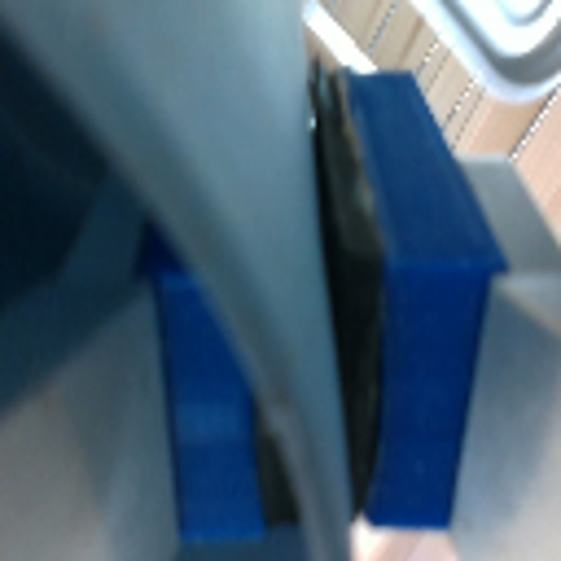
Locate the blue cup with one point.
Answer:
(427,308)

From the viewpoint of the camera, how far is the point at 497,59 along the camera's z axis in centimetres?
32.5
